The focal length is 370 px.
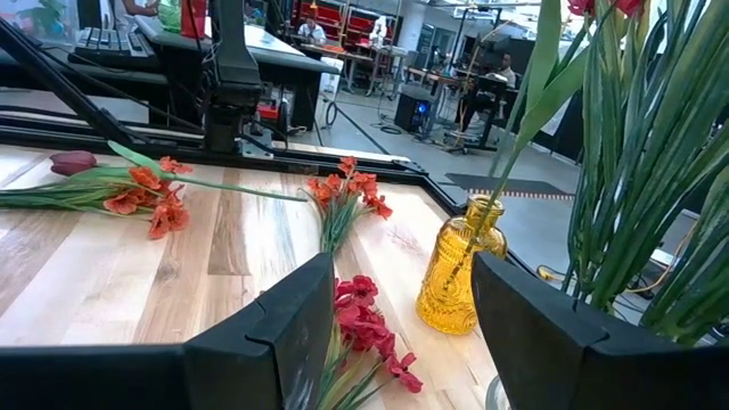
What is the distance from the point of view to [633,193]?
0.12m

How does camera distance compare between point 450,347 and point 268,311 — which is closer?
point 268,311

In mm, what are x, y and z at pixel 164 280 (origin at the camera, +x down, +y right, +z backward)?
(66, -188, -336)

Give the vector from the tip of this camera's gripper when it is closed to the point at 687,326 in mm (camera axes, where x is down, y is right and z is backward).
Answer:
(19, 90, -8)

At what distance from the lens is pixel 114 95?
0.74 m

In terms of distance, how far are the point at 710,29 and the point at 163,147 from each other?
2.005 ft

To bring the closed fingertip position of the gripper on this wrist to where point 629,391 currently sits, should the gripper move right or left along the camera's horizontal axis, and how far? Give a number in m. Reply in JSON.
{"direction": "right", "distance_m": 0.027}

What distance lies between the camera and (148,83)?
0.79m

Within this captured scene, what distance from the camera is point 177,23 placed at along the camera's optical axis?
886mm

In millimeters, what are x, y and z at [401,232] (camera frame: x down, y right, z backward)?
(34, 43, -526)

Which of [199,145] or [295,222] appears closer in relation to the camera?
[295,222]

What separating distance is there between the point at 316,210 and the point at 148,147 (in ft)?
0.88

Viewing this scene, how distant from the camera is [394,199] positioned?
63.3 centimetres

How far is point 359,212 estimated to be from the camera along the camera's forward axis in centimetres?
53.7

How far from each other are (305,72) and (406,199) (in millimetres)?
558

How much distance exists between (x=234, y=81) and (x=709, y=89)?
541 mm

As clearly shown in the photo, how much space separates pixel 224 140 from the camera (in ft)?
1.94

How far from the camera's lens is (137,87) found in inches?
30.85

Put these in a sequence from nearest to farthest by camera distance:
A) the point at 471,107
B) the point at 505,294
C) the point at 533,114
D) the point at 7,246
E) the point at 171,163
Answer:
the point at 505,294 < the point at 533,114 < the point at 7,246 < the point at 171,163 < the point at 471,107

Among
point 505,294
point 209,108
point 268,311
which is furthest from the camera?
point 209,108

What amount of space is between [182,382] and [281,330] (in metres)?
0.03

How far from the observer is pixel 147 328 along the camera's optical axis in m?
0.28

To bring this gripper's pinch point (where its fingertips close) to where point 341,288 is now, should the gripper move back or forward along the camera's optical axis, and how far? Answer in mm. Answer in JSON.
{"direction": "forward", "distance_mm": 215}

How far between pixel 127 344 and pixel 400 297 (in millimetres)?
242

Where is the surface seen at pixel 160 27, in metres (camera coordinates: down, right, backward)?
(-0.439, -0.513, -0.892)

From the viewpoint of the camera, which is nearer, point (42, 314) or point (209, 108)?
point (42, 314)

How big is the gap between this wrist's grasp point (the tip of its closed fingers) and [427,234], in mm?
438
